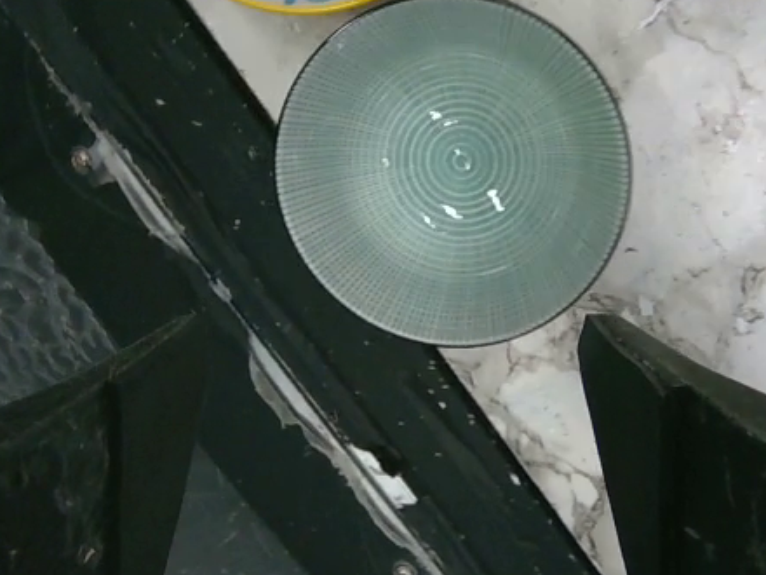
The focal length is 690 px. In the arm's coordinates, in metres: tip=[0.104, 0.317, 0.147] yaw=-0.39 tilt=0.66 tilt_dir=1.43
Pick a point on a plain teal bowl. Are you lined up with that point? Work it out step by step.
Plain teal bowl: pixel (453, 169)
Going straight down, the gripper lands at: (459, 216)
Error right in the picture ≈ -0.004 m
Error up in the picture ≈ 0.017 m
Picture right, in the arm's axes = (cos(yaw), sin(yaw)) = (cos(-0.39), sin(-0.39)) = (0.925, -0.380)
Picture up, in the arm's axes = (-sin(yaw), cos(yaw)) = (0.380, 0.925)
Move = error right * picture right + error up * picture up = -0.004 * (0.925, -0.380) + 0.017 * (0.380, 0.925) = (0.003, 0.017) m
New position = tip + move = (0.104, 0.317) + (0.003, 0.017) = (0.107, 0.334) m
Length of the move = sqrt(0.003^2 + 0.017^2) = 0.017 m
Lined up (within 0.02 m)? 0.017 < 0.02, so yes
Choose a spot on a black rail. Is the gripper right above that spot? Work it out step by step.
Black rail: pixel (303, 431)
Going straight down, the gripper lands at: (459, 216)
Error right in the picture ≈ -0.074 m
Error up in the picture ≈ -0.107 m
Picture right, in the arm's axes = (cos(yaw), sin(yaw)) = (cos(-0.39), sin(-0.39)) = (0.925, -0.380)
Picture up, in the arm's axes = (-sin(yaw), cos(yaw)) = (0.380, 0.925)
Move = error right * picture right + error up * picture up = -0.074 * (0.925, -0.380) + (-0.107) * (0.380, 0.925) = (-0.109, -0.071) m
New position = tip + move = (0.104, 0.317) + (-0.109, -0.071) = (-0.005, 0.246) m
Length of the move = sqrt((-0.109)^2 + (-0.071)^2) = 0.130 m
Lined up (within 0.02 m)? 0.130 >= 0.02, so no
